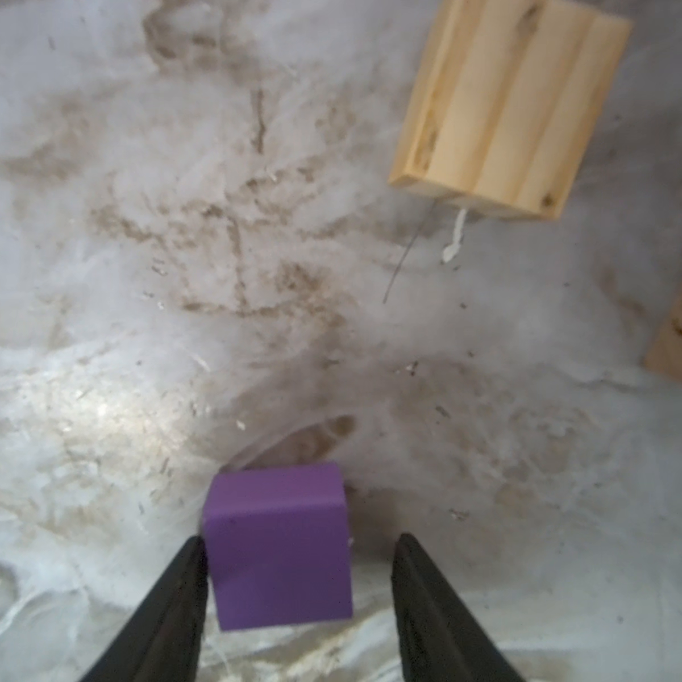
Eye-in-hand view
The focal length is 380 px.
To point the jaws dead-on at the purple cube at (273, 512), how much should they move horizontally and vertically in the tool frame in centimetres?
left: 0.5 cm, up: 2.0 cm
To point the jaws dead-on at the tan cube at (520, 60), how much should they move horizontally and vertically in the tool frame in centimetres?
right: 3.7 cm, up: 9.7 cm
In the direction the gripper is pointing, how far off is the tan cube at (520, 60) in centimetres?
roughly 1.3 cm
